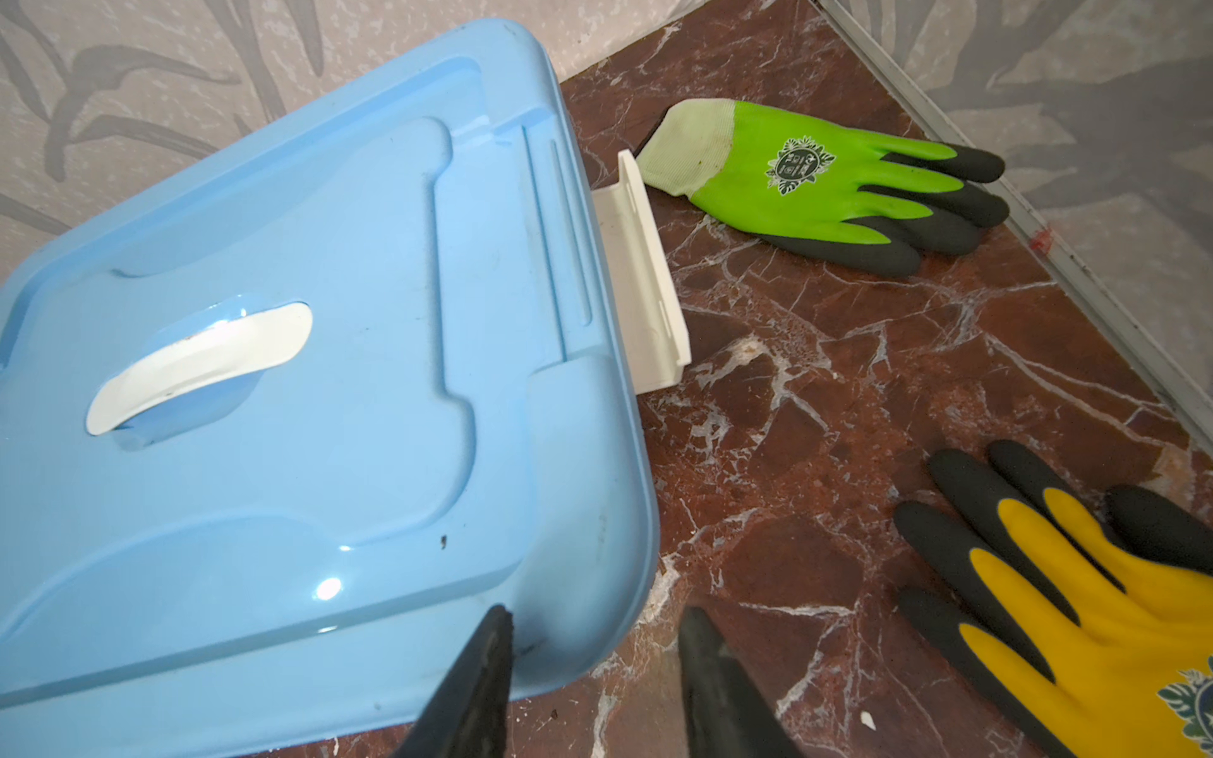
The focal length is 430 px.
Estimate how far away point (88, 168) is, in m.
0.420
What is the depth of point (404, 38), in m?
0.406
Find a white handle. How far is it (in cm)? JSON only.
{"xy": [254, 343], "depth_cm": 16.5}
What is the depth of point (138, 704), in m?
0.122
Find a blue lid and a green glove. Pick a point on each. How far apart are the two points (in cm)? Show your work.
Blue lid: at (263, 546), depth ≈ 13.6 cm
Green glove: at (848, 196), depth ≈ 28.7 cm
Offset in the image plane ≈ 32.3 cm
Depth offset = 28.7 - 13.6 = 15.1 cm
Total distance = √(offset in the image plane² + depth offset²) = √(32.3² + 15.1²) = 35.7 cm
